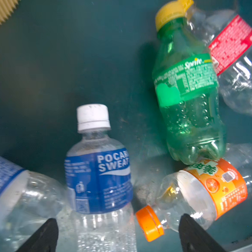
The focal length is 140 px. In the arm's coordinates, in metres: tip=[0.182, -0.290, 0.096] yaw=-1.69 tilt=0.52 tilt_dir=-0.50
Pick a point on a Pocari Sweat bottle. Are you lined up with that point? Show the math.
Pocari Sweat bottle: pixel (97, 177)
Where the gripper would land: (107, 206)
Error right in the image ≈ -0.009 m
Error up in the image ≈ 0.023 m
Image right, in the arm's axes = (cos(yaw), sin(yaw)) = (cos(-1.69), sin(-1.69)) = (-0.119, -0.993)
Image up, in the arm's axes = (-sin(yaw), cos(yaw)) = (0.993, -0.119)
Move = error right × image right + error up × image up = -0.009 × (-0.119, -0.993) + 0.023 × (0.993, -0.119) = (0.024, 0.006) m
New position = tip + move = (0.182, -0.290) + (0.024, 0.006) = (0.206, -0.284) m
Length of the move = √(0.024² + 0.006²) = 0.025 m
Lined up (within 0.02 m)? 0.025 ≥ 0.02, so no
